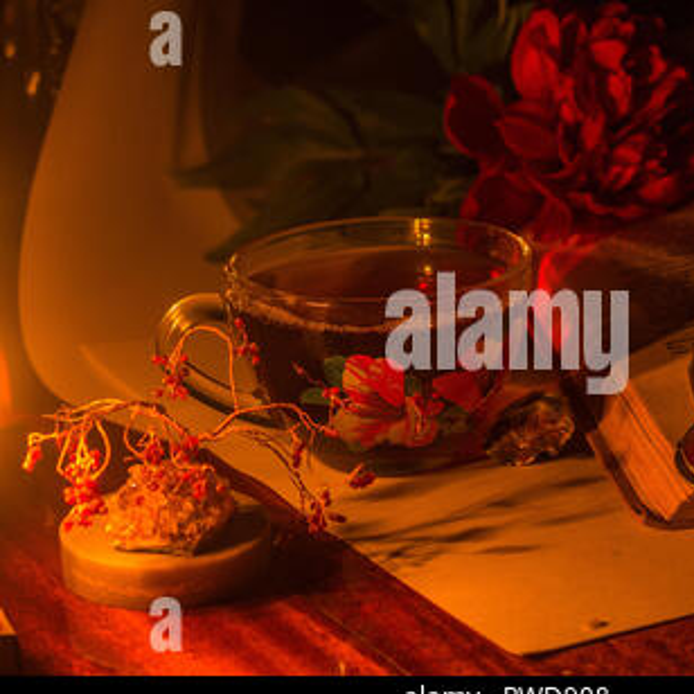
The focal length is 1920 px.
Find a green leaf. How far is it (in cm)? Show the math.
Location: (278, 140)
Opposite edges: (181, 183), (341, 113)
Span in pixels = sqrt((341 - 181)**2 + (183 - 113)**2) = 175 px
Physical span ~ 7.1 cm
Distance = focal length * physical span / span in pixels = 1920 * 7.1 / 175 = 77.9 cm
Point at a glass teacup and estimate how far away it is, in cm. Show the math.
Location: (352, 332)
Opposite edges: (167, 314), (505, 350)
Span in pixels = sqrt((505 - 167)**2 + (350 - 314)**2) = 340 px
Physical span ~ 11.2 cm
Distance = focal length * physical span / span in pixels = 1920 * 11.2 / 340 = 63.2 cm
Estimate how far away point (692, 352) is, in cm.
66.3
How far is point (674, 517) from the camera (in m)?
0.611
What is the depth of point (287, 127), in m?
0.785
